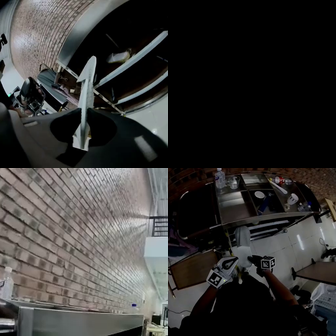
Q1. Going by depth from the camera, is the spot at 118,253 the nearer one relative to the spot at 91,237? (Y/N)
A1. N

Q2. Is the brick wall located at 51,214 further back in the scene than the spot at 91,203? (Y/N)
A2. N

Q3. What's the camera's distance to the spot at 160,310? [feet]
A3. 12.8 ft

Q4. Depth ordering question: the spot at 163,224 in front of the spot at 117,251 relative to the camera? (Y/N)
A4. N

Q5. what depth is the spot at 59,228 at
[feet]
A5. 2.9 ft

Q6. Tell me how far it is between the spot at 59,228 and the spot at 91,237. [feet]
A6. 1.2 ft

